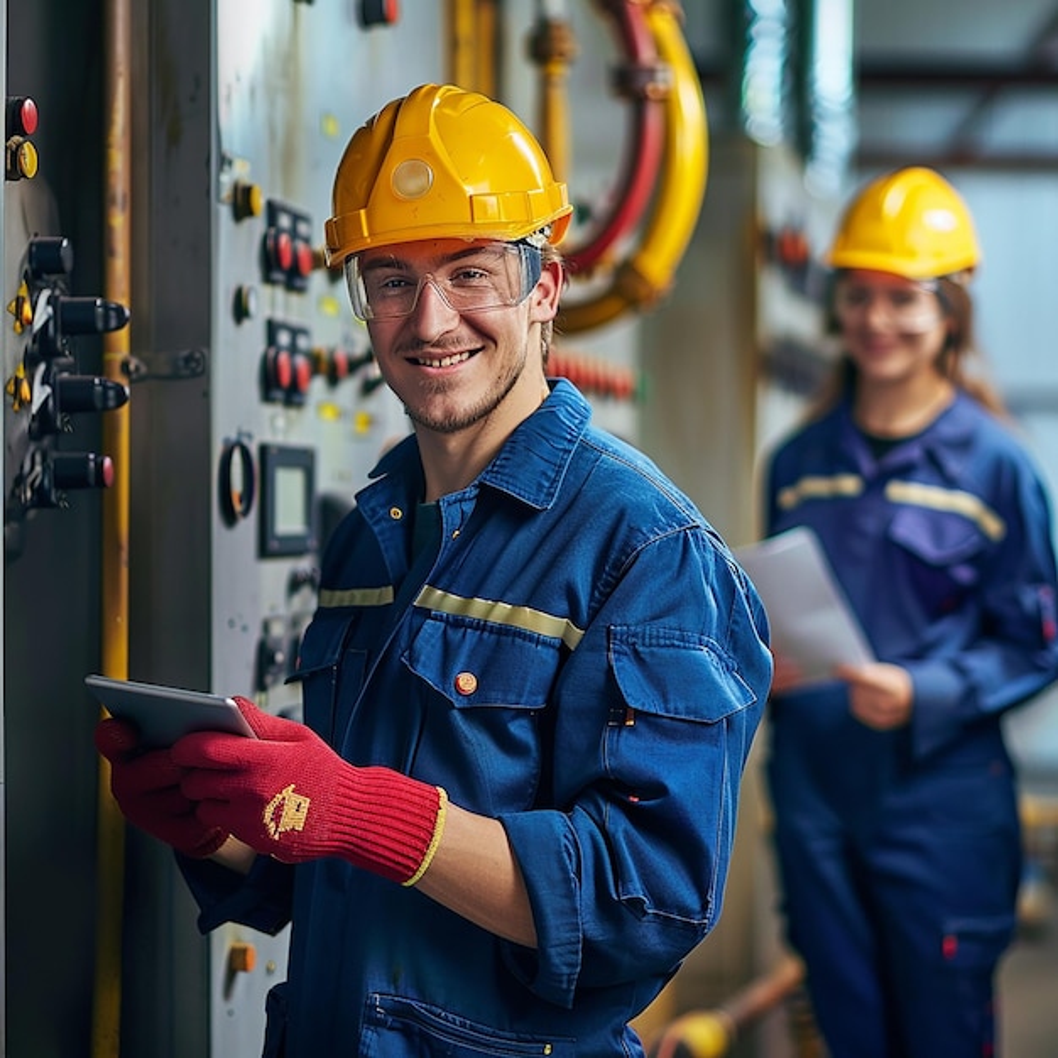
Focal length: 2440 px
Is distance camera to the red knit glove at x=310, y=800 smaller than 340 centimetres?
yes
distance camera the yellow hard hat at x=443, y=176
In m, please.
2.041 metres
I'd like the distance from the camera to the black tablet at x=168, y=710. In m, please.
1.947 metres
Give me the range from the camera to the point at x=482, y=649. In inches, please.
78.4 inches
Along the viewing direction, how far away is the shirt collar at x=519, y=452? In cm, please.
205.1 centimetres
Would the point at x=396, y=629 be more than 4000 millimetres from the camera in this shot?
no
